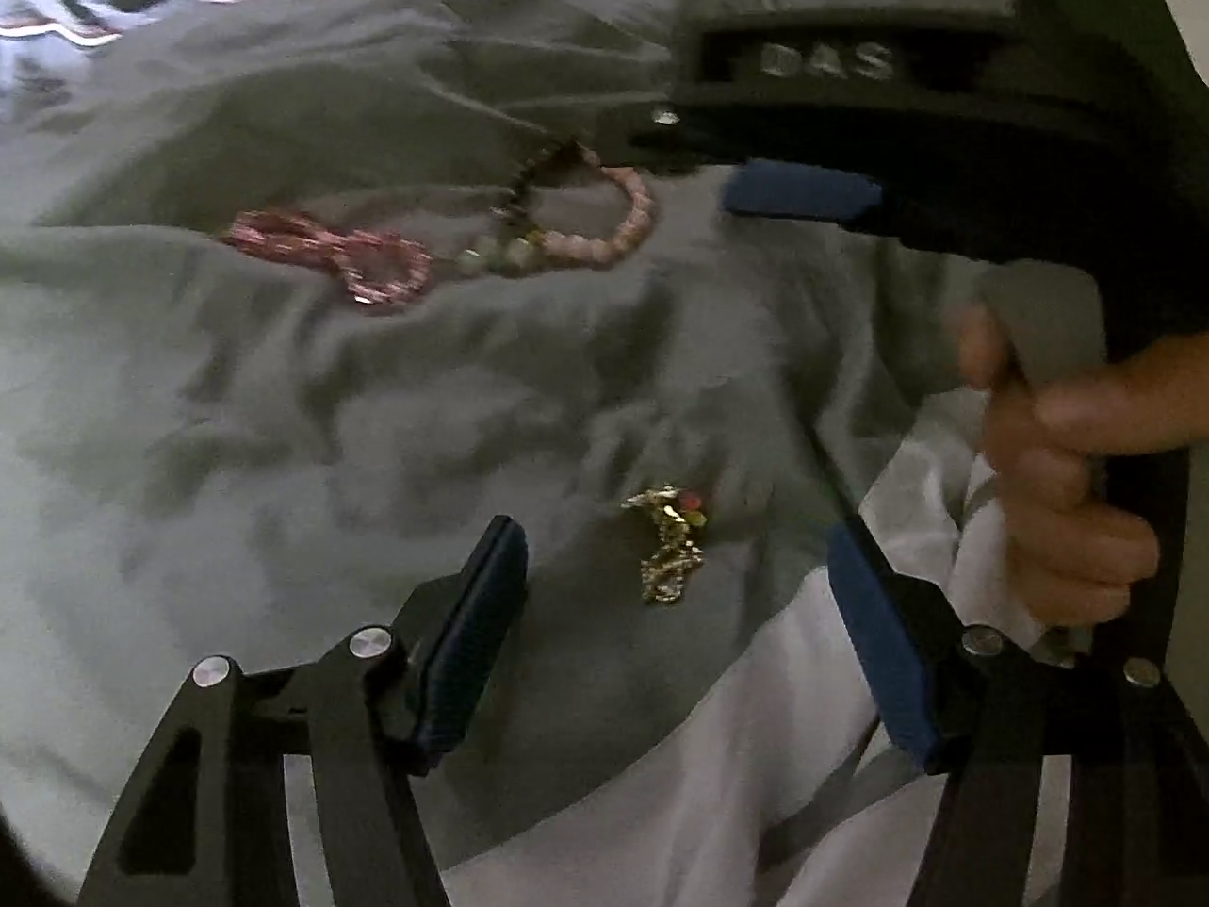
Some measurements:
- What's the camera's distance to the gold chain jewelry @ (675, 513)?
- 14.6cm
